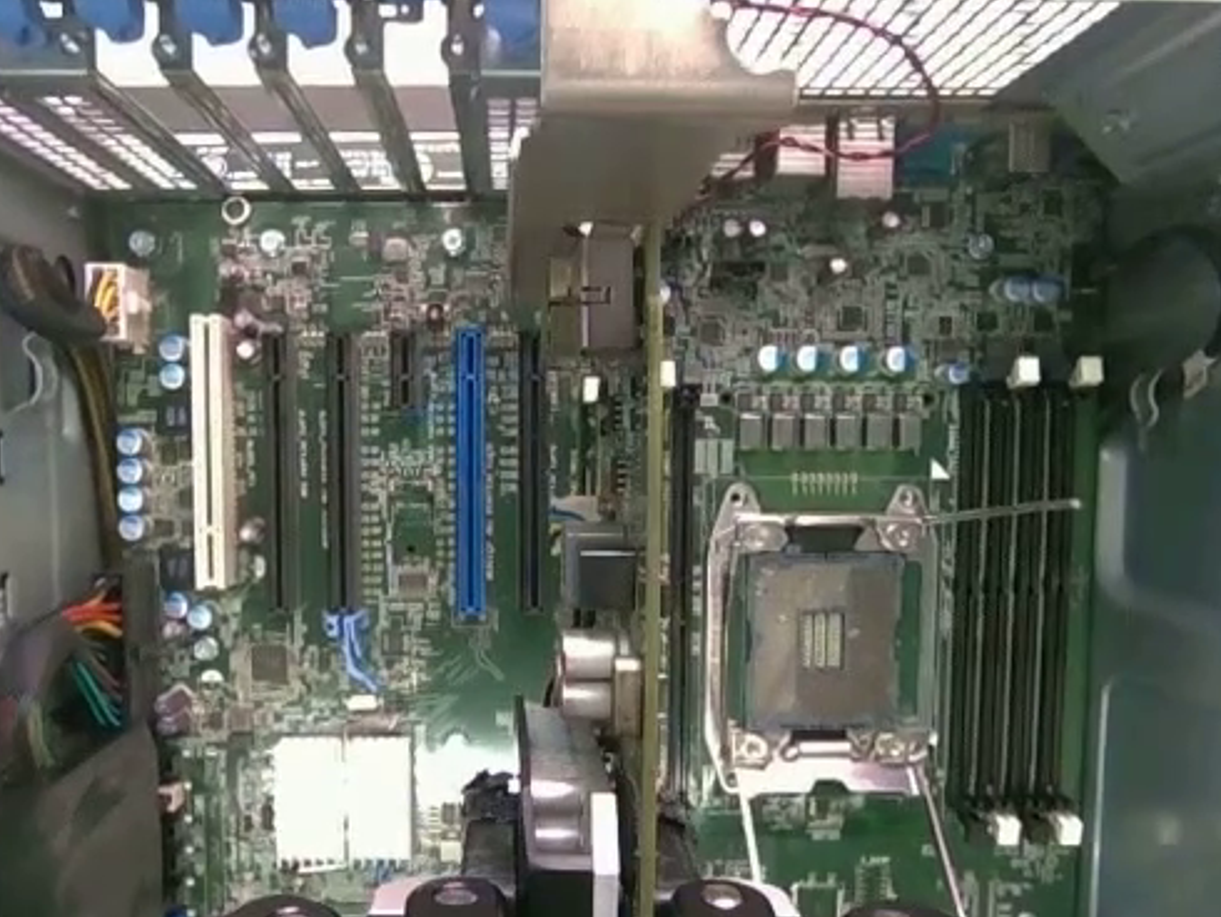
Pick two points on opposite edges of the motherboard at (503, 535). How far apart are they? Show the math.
Physical size ≈ 31.5 cm
Edge pixels: (124, 524), (1088, 553)
Size in pixels = √((1088 - 124)² + (553 - 524)²) = 964 px
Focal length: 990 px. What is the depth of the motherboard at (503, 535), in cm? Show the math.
Depth = focal length × physical size / size in pixels = 990 × 31.5 / 964 = 32.3 cm
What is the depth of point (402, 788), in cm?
32.2
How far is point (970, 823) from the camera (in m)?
0.313
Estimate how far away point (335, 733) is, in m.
0.323
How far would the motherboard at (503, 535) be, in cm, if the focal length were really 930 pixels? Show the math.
Depth = focal length × physical size / size in pixels = 930 × 31.5 / 964 = 30.4 cm
